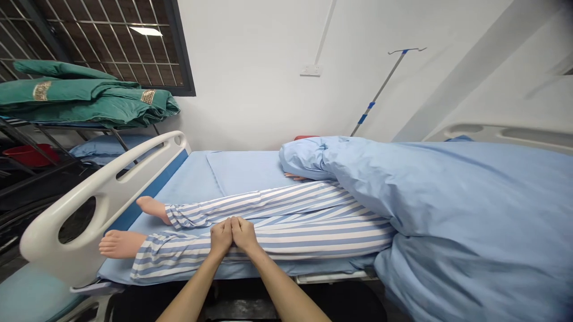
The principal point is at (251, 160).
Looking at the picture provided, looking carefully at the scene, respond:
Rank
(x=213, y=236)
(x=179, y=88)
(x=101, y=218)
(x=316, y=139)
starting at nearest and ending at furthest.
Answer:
1. (x=213, y=236)
2. (x=101, y=218)
3. (x=316, y=139)
4. (x=179, y=88)

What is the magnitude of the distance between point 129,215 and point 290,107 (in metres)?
1.525

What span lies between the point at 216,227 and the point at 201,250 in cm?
10.1

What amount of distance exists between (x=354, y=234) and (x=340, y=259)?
0.135 m

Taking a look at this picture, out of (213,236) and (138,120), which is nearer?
(213,236)

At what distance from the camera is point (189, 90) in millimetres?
1190

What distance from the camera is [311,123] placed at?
1459 millimetres

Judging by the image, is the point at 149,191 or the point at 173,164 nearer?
the point at 149,191

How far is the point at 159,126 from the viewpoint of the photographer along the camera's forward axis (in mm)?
1298

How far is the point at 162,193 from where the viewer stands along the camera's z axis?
67.7 centimetres

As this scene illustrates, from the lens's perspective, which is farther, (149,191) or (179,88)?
(179,88)

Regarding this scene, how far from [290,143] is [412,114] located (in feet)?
3.575

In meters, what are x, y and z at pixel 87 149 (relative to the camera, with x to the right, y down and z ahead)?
(-1.474, -0.130, 1.247)

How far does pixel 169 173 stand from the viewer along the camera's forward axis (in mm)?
775

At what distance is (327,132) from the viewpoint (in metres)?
1.437

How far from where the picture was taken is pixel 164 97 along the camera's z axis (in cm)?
103.9

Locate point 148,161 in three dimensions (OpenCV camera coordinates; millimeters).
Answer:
(-460, 7, 621)

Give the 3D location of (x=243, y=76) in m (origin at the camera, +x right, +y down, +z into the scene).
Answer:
(-0.060, -0.904, 1.133)

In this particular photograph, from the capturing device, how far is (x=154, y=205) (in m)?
0.483

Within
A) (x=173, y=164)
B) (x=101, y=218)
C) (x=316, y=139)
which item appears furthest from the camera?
(x=173, y=164)

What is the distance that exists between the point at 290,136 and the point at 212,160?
953 mm

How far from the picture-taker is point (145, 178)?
584mm

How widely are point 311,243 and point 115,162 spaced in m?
0.703
